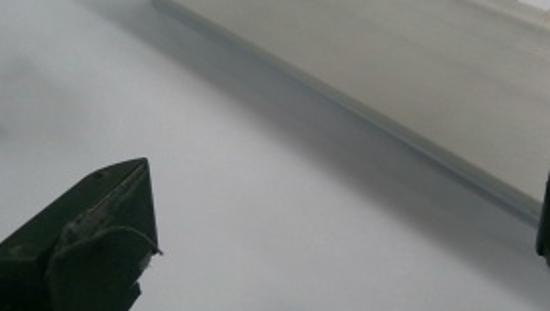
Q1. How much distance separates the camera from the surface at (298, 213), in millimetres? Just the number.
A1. 234

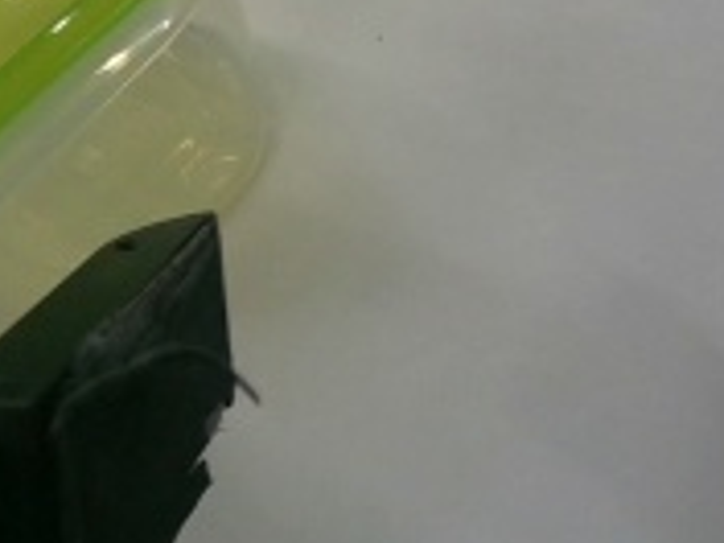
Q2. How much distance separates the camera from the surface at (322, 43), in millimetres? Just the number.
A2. 178

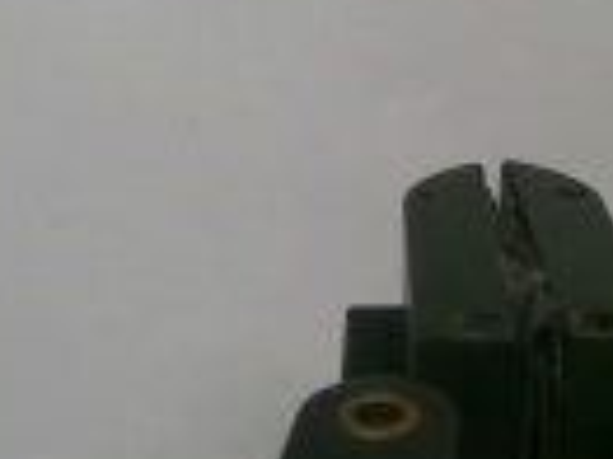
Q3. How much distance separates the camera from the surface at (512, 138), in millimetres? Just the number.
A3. 180

